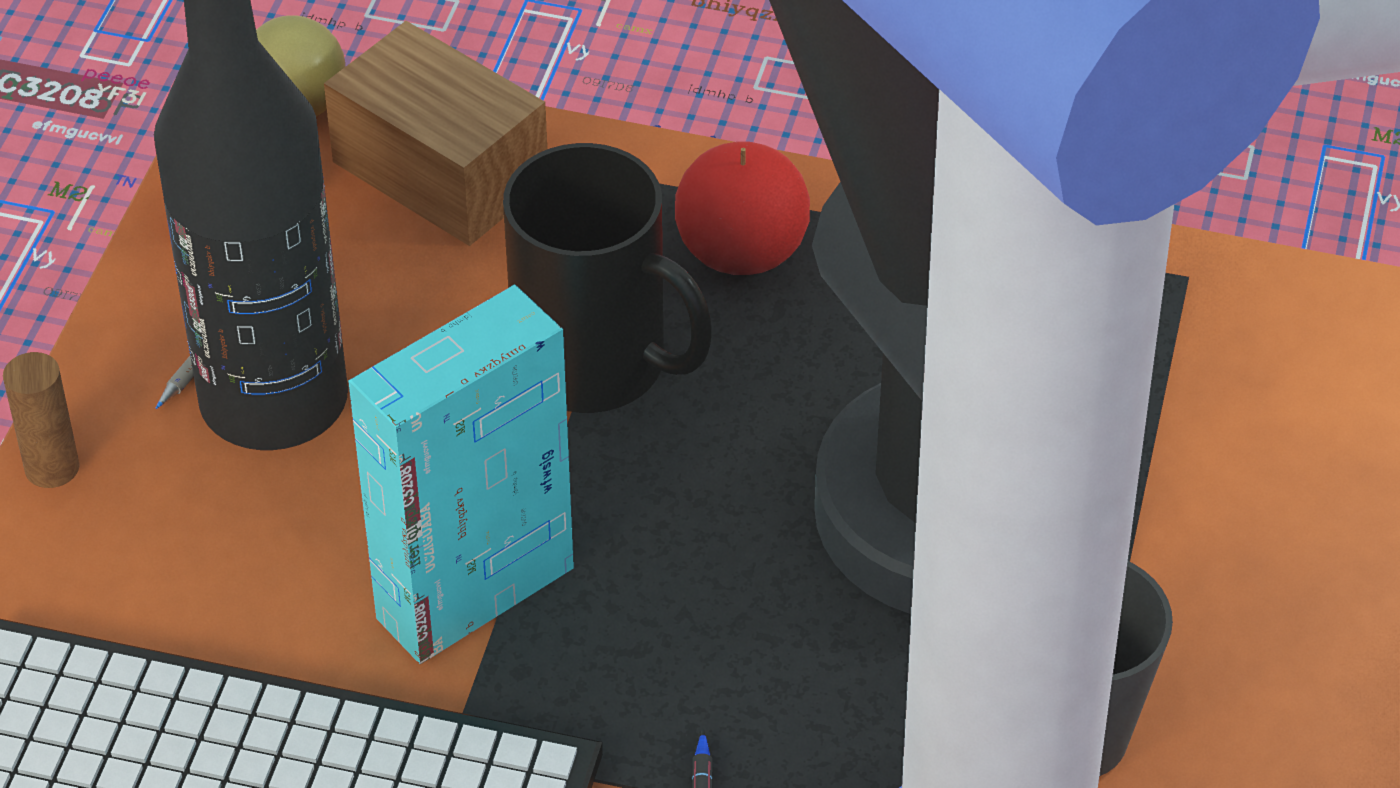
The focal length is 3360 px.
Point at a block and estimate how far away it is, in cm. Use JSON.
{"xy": [433, 129], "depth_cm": 175.3}
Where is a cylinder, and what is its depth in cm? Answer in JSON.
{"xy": [41, 419], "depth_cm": 163.0}
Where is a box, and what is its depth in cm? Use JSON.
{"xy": [465, 471], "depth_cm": 151.9}
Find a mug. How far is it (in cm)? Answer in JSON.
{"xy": [602, 283], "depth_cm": 162.8}
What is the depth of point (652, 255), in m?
1.63
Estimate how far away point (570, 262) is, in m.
1.61
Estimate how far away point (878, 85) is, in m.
1.34
